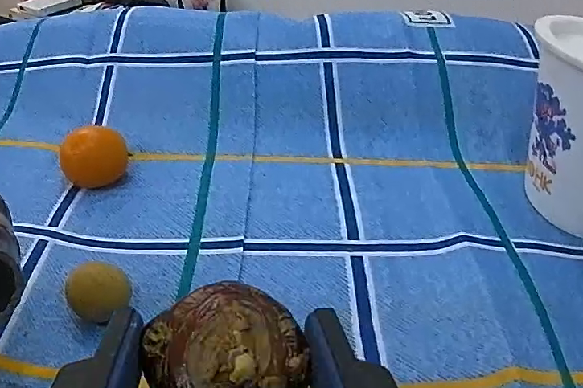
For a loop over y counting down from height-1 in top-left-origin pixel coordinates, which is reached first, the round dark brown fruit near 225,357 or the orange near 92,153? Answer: the round dark brown fruit
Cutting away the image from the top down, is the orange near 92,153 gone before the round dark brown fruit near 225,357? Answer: yes
